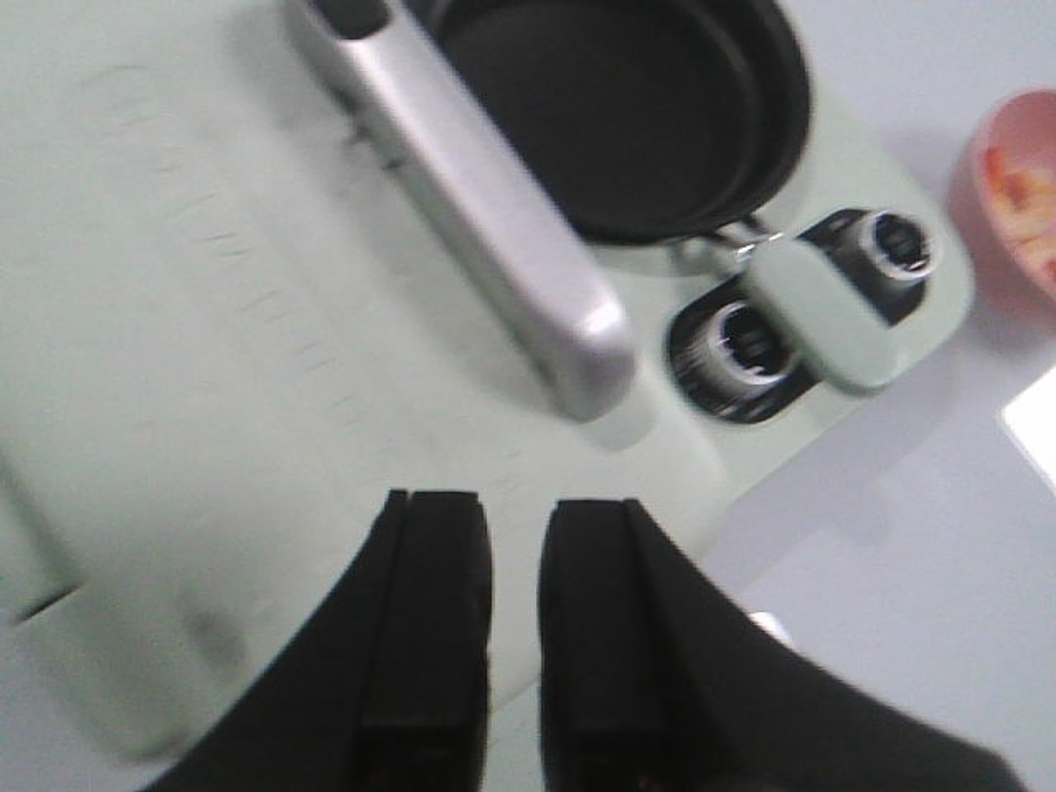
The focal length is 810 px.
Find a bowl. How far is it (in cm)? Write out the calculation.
Pixel: (984, 182)
Opposite edges: (1001, 103), (1001, 309)
Apparent size = 309 - 103 = 206 px
Physical size ≈ 10.0 cm
Depth = focal length · physical size / apparent size = 810 · 10.0 / 206 = 39.3 cm
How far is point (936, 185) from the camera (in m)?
0.439
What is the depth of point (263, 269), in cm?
22.4
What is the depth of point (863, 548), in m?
0.358
